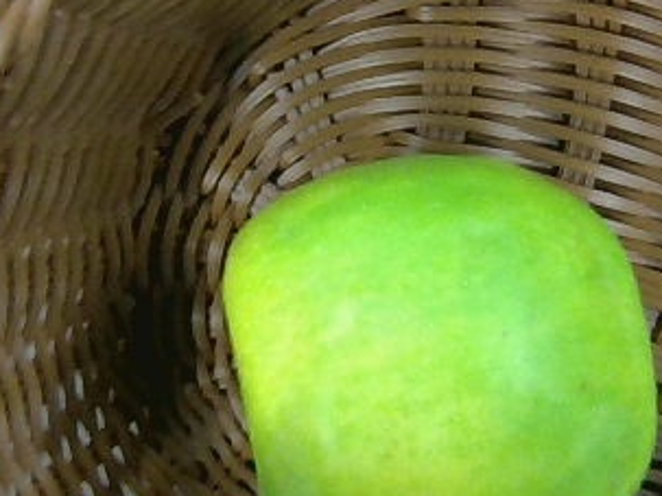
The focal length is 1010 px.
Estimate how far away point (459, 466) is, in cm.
16.4
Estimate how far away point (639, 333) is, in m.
0.182
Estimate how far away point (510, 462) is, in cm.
16.5
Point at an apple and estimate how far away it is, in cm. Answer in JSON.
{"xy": [438, 326], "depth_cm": 16.4}
